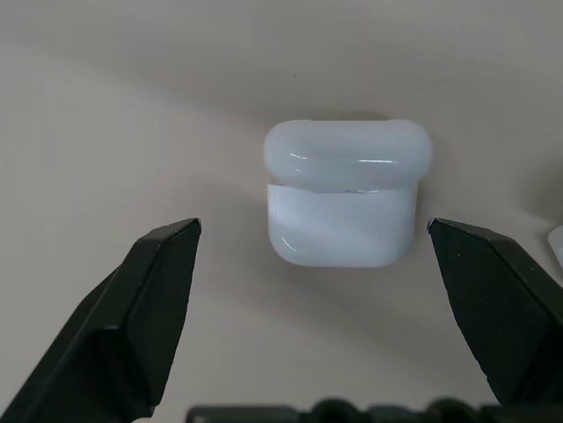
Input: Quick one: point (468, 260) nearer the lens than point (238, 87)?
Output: yes
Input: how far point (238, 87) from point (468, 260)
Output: Roughly 0.084 m.
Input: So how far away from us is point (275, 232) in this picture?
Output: 0.111 m or so.
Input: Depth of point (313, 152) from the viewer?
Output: I'd say 0.097 m.
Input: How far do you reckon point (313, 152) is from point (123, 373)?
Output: My estimate is 0.069 m.
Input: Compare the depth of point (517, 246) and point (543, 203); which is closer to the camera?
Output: Point (517, 246) is the nearer one.
